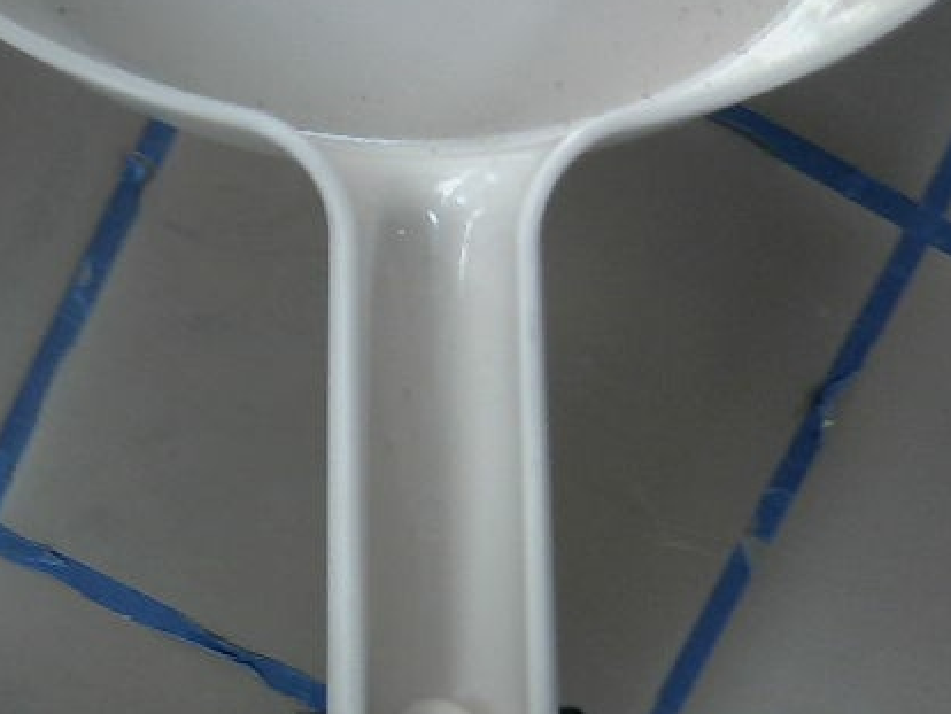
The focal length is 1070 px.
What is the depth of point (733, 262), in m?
0.352
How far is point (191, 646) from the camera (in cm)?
36.3
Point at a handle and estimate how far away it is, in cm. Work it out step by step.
Pixel: (442, 533)
Edge pixels: (332, 543), (548, 539)
Size in the image = √((548 - 332)² + (543 - 539)²) = 216 px
True size ≈ 3.0 cm
Depth = focal length × true size / size in the image = 1070 × 3.0 / 216 = 14.9 cm
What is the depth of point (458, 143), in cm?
16.7
